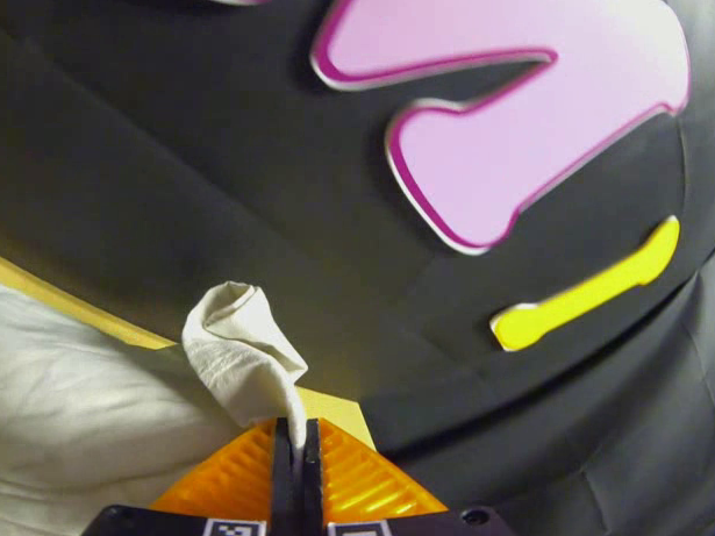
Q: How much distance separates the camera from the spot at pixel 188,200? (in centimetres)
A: 18.4 centimetres
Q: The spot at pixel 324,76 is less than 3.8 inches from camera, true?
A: no
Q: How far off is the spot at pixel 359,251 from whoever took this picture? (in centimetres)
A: 24.7 centimetres
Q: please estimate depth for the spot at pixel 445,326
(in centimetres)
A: 36.4 centimetres
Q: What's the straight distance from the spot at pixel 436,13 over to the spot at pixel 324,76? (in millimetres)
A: 64 millimetres
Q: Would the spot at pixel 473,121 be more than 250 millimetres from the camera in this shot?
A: no
